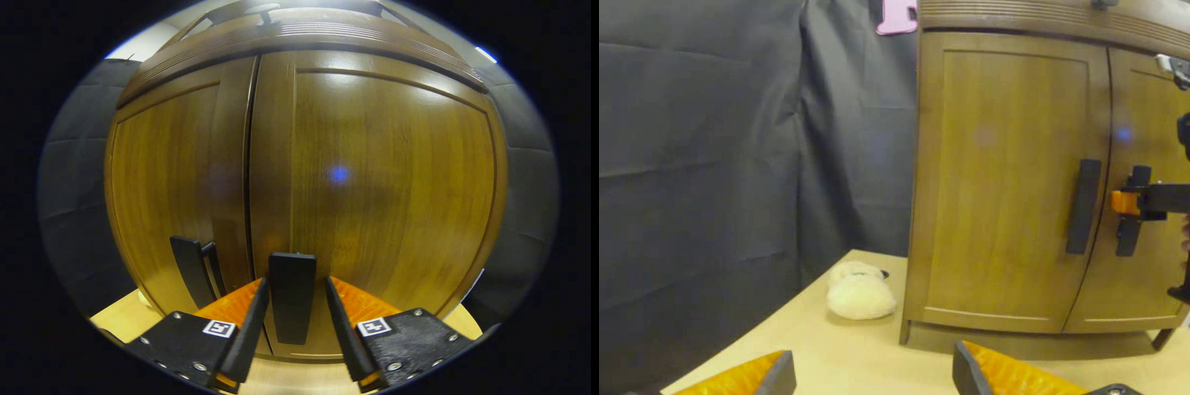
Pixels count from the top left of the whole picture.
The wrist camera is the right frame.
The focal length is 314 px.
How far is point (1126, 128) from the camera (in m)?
0.370
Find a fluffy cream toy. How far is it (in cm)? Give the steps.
Location: (861, 296)
Edge pixels: (827, 290), (891, 290)
Span in pixels = 891 - 827 = 64 px
Real span ≈ 15.8 cm
Depth = focal length · real span / span in pixels = 314 · 15.8 / 64 = 77.5 cm
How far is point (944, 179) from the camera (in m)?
0.513
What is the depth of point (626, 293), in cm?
75.3
